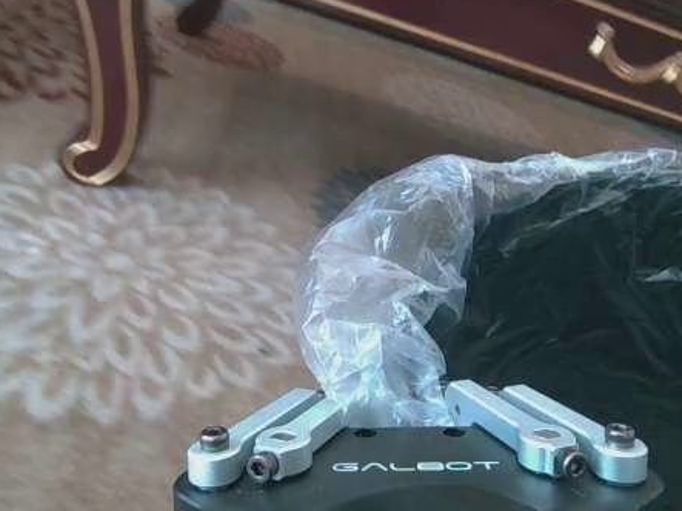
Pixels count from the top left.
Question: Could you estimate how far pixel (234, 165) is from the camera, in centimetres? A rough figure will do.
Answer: 95 cm

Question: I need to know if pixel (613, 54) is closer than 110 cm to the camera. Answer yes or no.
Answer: yes

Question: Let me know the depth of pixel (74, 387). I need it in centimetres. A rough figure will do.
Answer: 54 cm

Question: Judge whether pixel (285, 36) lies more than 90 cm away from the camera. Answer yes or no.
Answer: yes

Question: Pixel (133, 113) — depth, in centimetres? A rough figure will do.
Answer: 73 cm

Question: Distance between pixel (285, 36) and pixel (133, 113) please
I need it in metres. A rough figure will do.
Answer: 0.93 m

